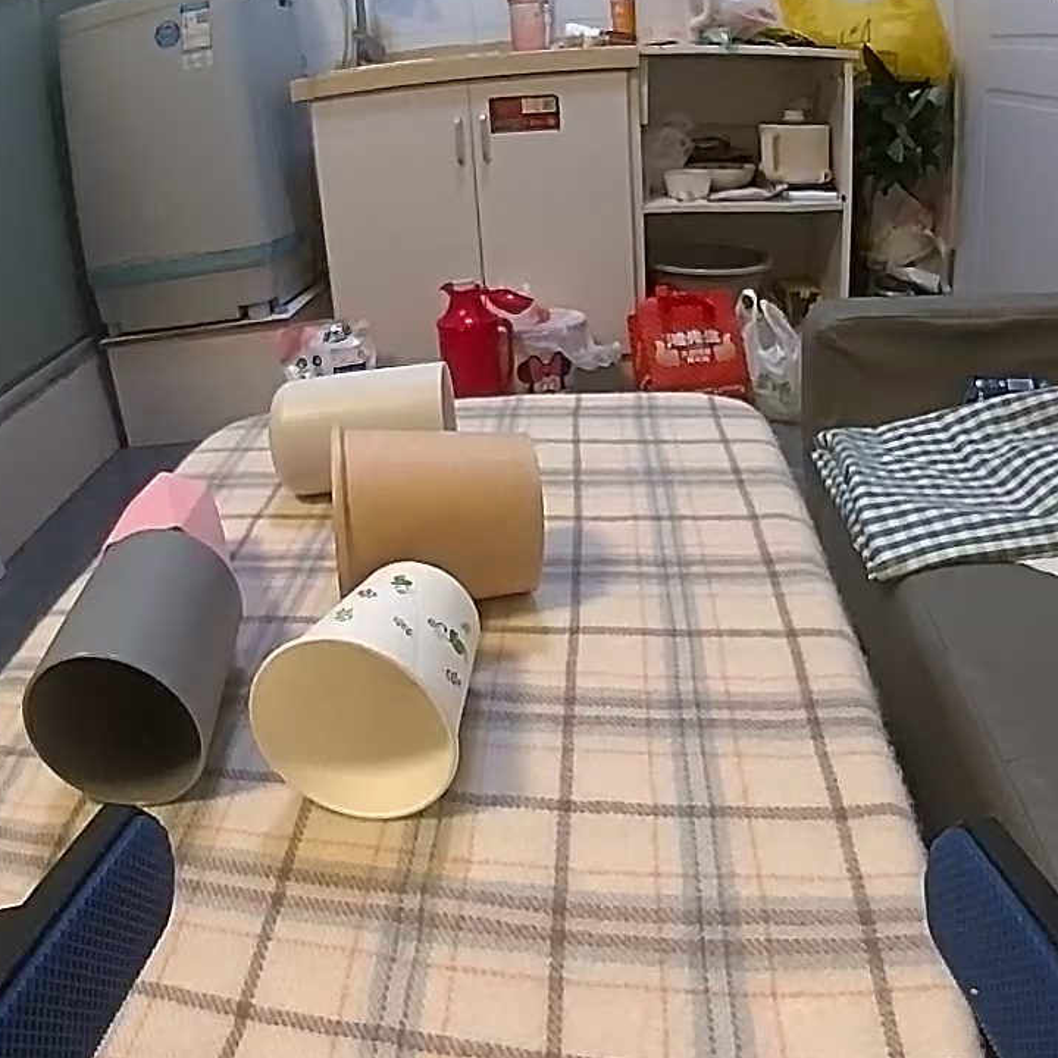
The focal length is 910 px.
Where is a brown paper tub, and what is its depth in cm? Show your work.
Position in the image: (460, 500)
Edges: (334, 512), (542, 518)
Apparent size = √((542 − 334)² + (518 − 512)²) = 208 px
Actual size ≈ 8.8 cm
Distance from the camera = focal length × actual size / apparent size = 910 × 8.8 / 208 = 38.5 cm
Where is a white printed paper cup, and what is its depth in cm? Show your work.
Position in the image: (353, 706)
Edges: (261, 667), (465, 703)
Apparent size = √((465 − 261)² + (703 − 667)²) = 207 px
Actual size ≈ 6.9 cm
Distance from the camera = focal length × actual size / apparent size = 910 × 6.9 / 207 = 30.3 cm
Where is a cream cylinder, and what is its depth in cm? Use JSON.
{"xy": [410, 393], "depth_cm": 49.8}
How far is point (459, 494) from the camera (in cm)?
38.1
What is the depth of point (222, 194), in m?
1.798
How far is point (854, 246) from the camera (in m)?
2.097
